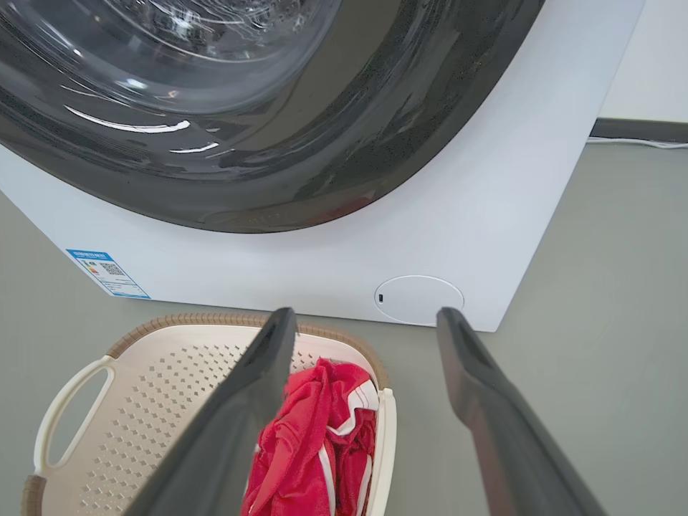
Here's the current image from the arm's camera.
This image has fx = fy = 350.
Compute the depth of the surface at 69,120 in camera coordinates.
31.0 cm
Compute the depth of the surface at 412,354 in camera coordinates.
49.0 cm
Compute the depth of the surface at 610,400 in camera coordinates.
42.4 cm
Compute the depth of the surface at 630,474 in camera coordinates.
37.0 cm
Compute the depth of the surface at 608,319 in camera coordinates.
49.2 cm
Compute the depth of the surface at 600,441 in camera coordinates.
39.6 cm
